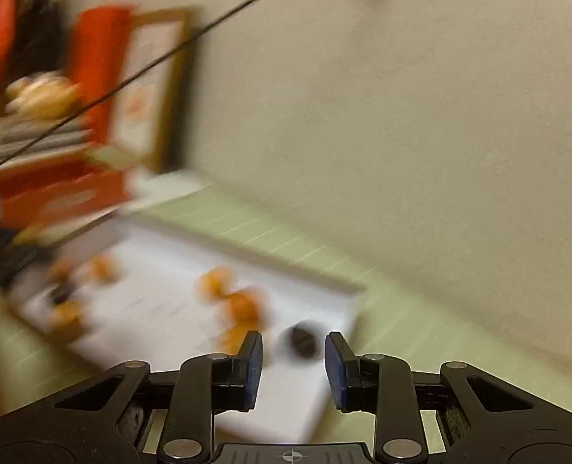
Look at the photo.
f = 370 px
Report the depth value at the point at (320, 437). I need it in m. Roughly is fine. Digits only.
0.26
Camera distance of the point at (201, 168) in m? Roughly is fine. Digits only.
0.75
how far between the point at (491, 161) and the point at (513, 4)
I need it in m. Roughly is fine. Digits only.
0.20
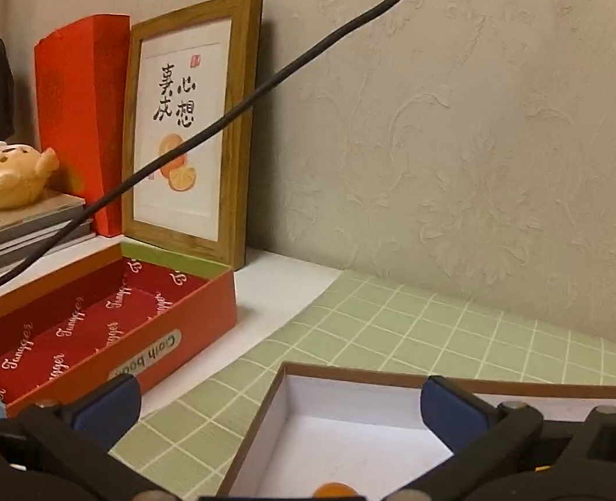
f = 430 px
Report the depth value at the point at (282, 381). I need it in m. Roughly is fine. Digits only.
0.28
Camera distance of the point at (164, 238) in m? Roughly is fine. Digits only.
0.60
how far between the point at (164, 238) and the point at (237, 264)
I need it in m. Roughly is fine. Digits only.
0.15
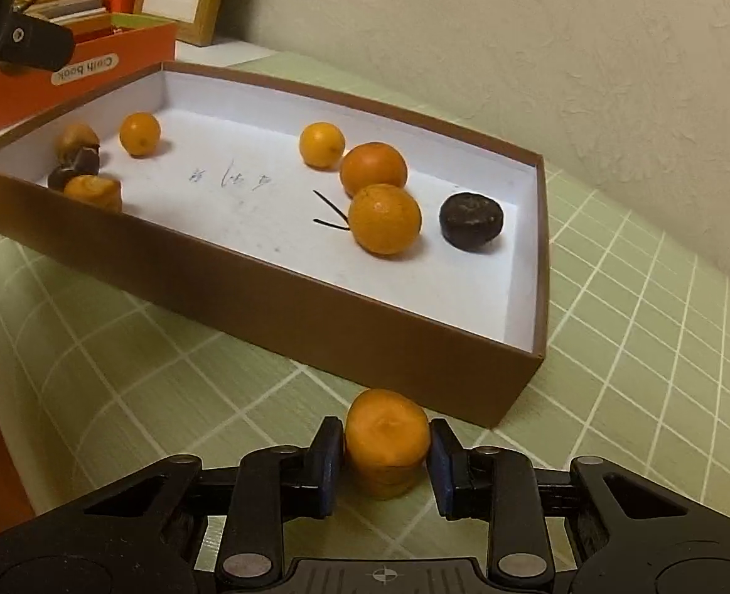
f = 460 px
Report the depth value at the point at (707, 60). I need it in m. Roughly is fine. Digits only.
0.30
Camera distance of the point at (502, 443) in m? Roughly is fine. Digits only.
0.18
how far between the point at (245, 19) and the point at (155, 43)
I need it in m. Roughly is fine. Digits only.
0.24
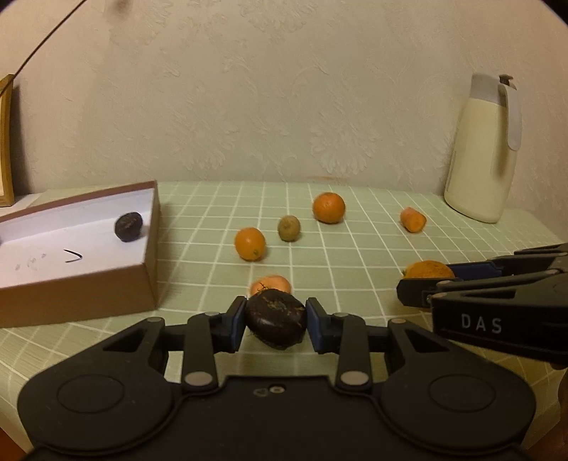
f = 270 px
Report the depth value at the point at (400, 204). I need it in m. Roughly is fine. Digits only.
0.41
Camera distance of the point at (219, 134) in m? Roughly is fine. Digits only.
0.45
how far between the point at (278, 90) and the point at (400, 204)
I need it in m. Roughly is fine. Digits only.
0.29
